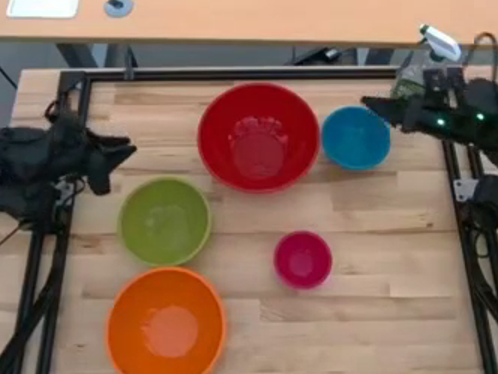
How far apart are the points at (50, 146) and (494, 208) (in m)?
0.803
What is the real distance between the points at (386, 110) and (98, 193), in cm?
49.2
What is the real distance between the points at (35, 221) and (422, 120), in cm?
73.0
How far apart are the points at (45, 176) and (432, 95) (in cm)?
64.1
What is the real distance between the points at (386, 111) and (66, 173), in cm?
54.1
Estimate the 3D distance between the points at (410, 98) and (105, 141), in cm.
52.2
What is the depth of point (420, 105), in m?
0.733
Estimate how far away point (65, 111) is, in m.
0.763
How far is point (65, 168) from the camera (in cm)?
77.5
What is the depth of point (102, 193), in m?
0.759
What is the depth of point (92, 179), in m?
0.748
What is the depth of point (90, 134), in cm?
83.0
